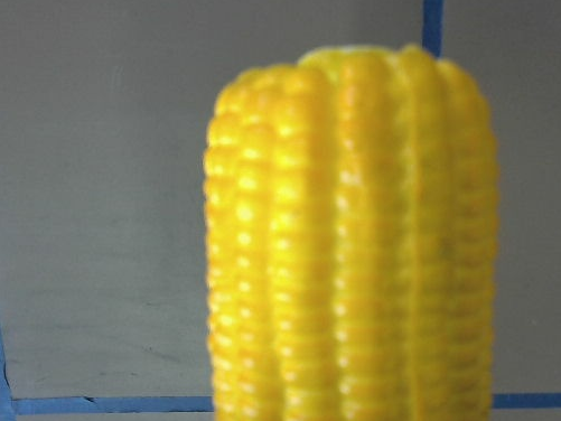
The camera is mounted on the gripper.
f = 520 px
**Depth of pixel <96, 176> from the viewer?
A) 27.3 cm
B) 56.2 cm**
A

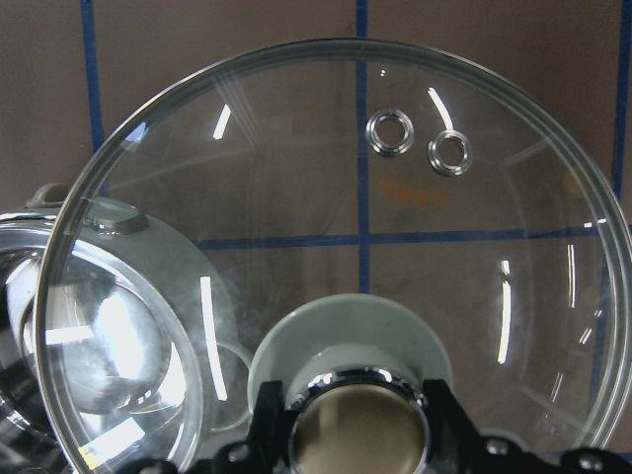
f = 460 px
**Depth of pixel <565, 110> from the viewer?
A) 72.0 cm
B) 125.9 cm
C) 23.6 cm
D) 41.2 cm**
D

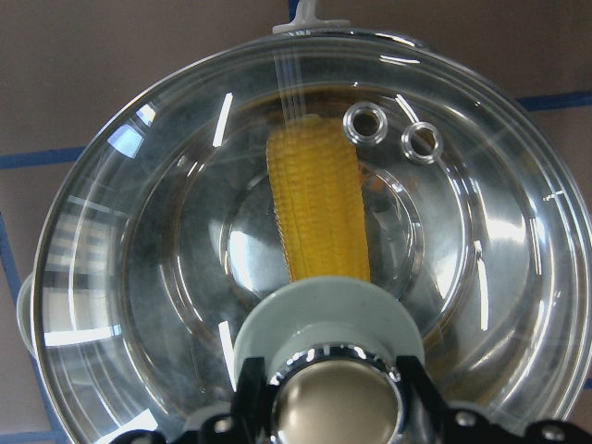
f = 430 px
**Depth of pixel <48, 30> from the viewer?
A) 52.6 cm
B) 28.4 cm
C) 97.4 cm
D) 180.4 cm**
B

